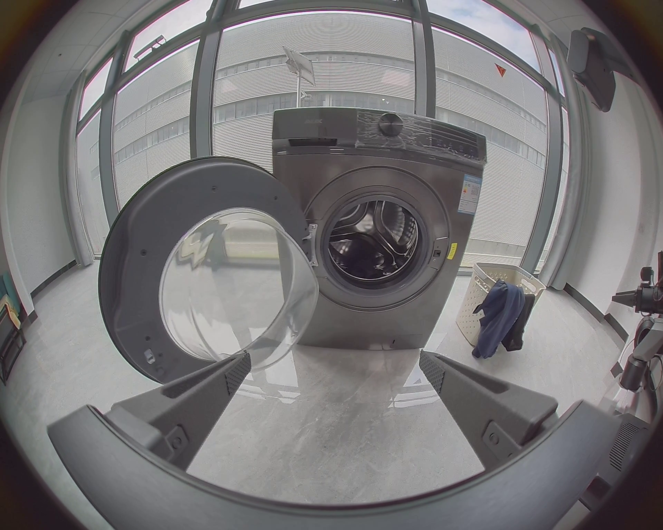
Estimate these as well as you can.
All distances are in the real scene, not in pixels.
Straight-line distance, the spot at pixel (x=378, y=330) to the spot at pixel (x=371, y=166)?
561 mm
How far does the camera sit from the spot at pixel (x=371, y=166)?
410 mm
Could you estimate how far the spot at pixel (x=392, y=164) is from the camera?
402 mm
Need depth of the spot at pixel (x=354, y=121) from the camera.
358 mm
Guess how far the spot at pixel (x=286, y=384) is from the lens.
574 mm
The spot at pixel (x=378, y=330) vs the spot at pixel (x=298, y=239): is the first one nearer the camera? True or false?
false
